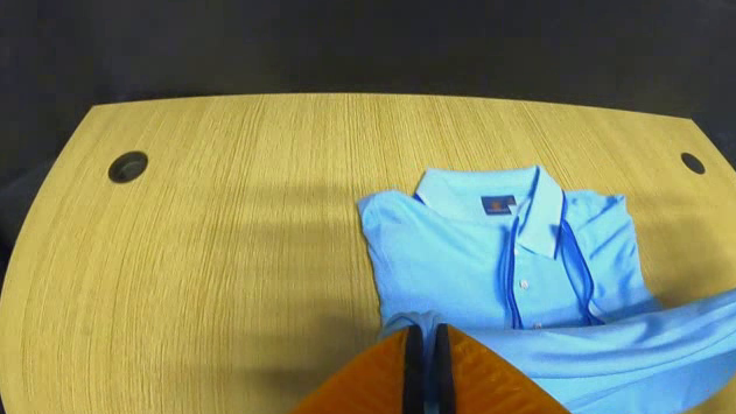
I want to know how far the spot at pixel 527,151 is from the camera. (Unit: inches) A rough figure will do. Estimated at 18 inches.
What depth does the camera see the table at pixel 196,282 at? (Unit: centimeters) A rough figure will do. Around 31 centimeters.
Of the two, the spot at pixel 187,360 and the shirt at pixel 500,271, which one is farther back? The shirt at pixel 500,271 lies farther out.
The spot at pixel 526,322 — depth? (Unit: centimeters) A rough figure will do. 29 centimeters, roughly.
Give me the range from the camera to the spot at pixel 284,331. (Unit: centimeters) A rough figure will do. 29 centimeters or so.
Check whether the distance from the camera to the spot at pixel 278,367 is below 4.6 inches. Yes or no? No
